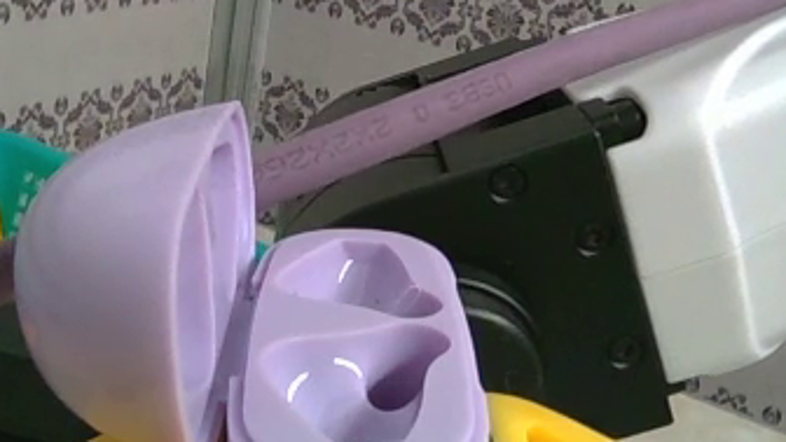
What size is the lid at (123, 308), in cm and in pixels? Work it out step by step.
Actual size ≈ 2.7 cm
Opposite edges: (99, 432), (160, 120)
Apparent size = √((160 - 99)² + (432 - 120)²) = 318 px
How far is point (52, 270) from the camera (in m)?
0.067
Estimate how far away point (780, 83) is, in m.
0.149
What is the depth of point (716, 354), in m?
0.157
